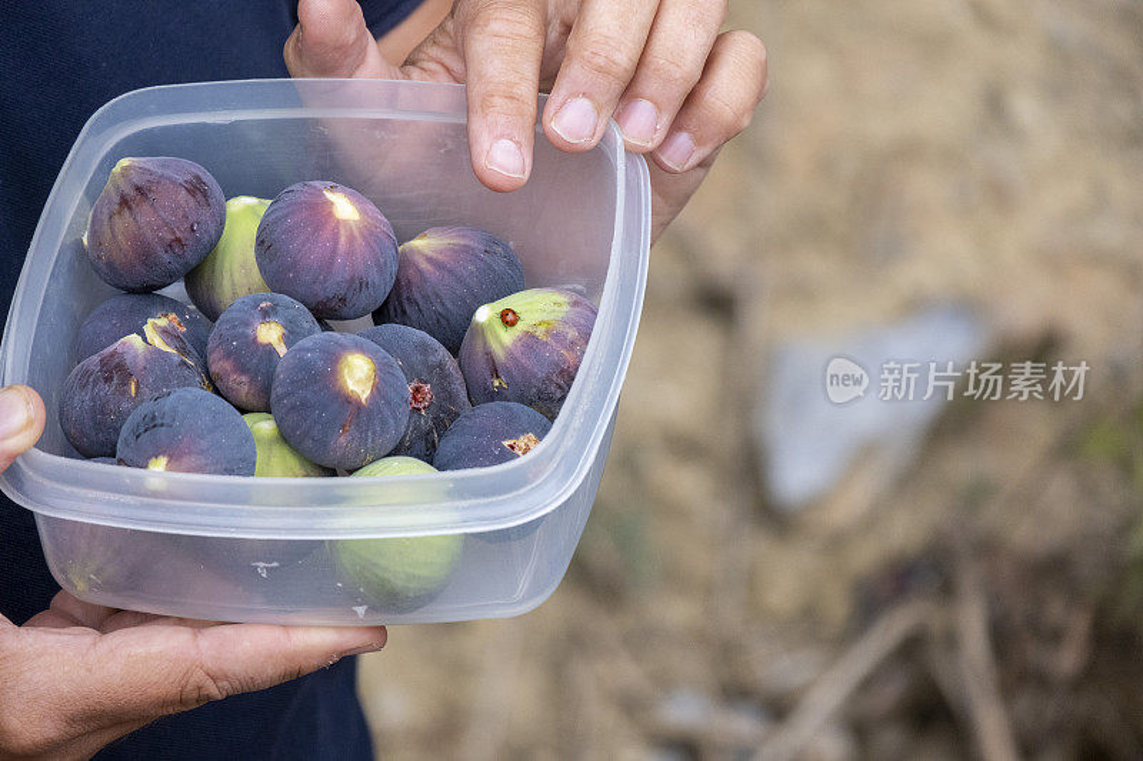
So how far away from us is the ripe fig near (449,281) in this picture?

That's 51.6 cm.

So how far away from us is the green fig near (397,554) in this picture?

That's 43.0 cm.

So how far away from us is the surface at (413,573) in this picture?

That's 43.4 cm.

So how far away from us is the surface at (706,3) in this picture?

That's 51.3 cm.

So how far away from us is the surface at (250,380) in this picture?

That's 47.0 cm.

